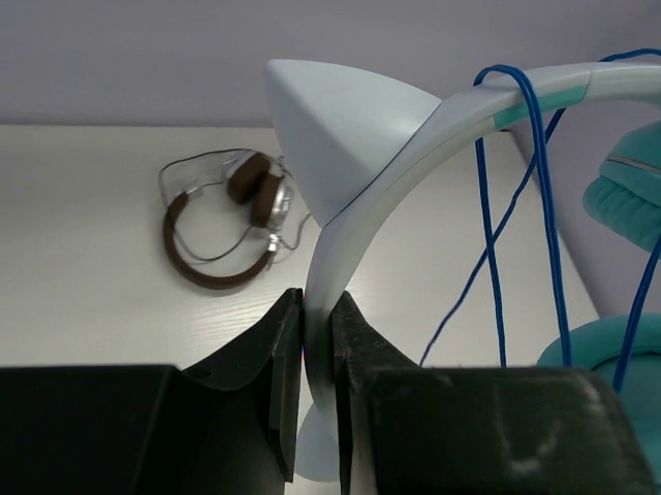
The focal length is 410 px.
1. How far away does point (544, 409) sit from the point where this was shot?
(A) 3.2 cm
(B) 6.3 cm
(A) 3.2 cm
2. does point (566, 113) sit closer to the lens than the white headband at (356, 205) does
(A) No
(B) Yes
(A) No
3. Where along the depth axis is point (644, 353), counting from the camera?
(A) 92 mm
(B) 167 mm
(B) 167 mm
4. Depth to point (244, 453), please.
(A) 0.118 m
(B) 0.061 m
(B) 0.061 m
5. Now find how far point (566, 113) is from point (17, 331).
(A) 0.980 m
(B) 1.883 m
(A) 0.980 m
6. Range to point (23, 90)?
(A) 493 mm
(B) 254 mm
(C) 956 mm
(A) 493 mm
